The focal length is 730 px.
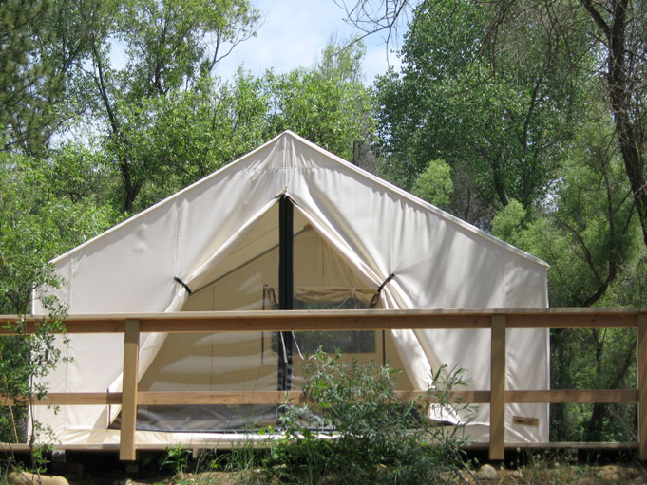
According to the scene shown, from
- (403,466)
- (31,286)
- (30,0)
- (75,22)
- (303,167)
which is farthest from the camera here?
(75,22)

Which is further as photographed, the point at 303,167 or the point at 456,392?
the point at 303,167

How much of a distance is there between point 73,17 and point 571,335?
13.7 metres

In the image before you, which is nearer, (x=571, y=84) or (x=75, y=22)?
(x=571, y=84)

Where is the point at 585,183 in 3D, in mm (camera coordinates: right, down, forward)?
(3463, -778, 9710)

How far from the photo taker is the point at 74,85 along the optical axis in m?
18.4

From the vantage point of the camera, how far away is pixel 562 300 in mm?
10656

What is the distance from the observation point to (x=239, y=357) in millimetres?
5039

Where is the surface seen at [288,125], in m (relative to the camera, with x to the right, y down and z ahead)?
(-0.75, -2.50, 15.60)

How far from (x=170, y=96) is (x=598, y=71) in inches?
451

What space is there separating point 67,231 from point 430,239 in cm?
636

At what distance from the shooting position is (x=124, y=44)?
1748 cm

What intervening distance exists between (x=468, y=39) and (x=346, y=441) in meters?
16.5

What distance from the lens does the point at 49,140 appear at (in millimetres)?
15735

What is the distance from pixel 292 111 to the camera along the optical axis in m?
15.7

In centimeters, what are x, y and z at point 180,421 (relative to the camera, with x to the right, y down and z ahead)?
(-92, 116, 469)

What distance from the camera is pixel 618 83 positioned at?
15.9ft

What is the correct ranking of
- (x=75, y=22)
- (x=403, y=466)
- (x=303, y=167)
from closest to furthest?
(x=403, y=466)
(x=303, y=167)
(x=75, y=22)

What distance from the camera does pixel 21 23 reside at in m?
13.9

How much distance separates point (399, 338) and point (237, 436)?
1319 millimetres

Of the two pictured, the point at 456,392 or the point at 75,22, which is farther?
the point at 75,22

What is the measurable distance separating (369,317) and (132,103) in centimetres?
1233

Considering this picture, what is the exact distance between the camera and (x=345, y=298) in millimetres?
5477
